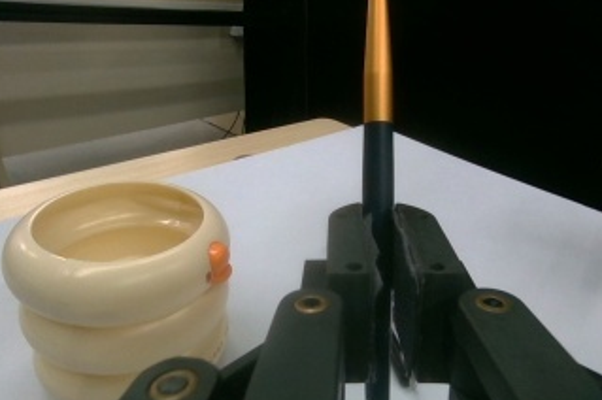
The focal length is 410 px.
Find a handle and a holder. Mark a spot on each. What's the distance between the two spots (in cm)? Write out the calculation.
Handle: at (378, 174), depth ~ 9.0 cm
Holder: at (119, 289), depth ~ 17.5 cm
Offset in the image plane ~ 11.1 cm
Depth offset = 17.5 - 9.0 = 8.5 cm
Distance = sqrt(offset in the image plane**2 + depth offset**2) = sqrt(11.1**2 + 8.5**2) = 14.0 cm
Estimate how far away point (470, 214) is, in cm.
47.8
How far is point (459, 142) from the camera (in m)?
1.153
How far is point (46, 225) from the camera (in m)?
0.203
